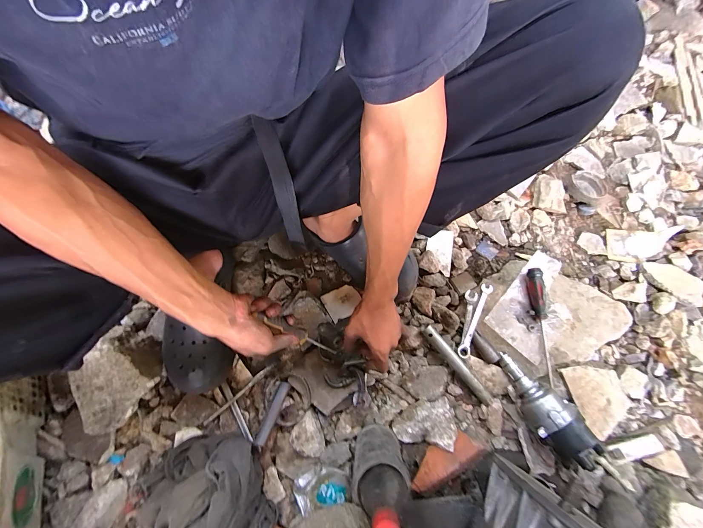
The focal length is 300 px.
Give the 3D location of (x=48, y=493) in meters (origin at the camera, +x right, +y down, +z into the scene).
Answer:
(-0.486, 0.368, 0.480)

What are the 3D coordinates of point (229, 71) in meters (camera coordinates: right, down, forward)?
(-0.090, -0.142, 0.222)

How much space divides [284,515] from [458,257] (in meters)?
0.54

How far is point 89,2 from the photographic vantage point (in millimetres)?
150

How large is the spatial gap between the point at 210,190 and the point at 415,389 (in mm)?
462

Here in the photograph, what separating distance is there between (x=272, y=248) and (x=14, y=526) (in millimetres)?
517

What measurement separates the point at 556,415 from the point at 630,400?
197 millimetres

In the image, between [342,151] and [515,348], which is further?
[515,348]

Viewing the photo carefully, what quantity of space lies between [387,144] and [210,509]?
20.47 inches

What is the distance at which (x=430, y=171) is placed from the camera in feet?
0.89

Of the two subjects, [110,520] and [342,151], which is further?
[110,520]

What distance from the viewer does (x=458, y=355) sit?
54.4 centimetres

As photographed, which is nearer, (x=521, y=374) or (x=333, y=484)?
(x=333, y=484)

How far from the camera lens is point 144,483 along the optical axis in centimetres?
49.5

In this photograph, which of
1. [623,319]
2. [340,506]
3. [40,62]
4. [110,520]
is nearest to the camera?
[40,62]

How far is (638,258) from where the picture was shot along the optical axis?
63.5cm

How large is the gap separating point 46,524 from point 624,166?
1.30 meters

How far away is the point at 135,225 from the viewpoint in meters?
0.32

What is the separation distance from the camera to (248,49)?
203mm

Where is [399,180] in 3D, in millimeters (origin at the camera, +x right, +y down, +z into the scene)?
(44, -77, 277)

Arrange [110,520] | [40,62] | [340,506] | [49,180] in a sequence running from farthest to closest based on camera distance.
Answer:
[110,520]
[340,506]
[49,180]
[40,62]

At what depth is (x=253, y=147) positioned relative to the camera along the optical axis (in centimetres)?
33.7

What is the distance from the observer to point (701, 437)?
528 mm
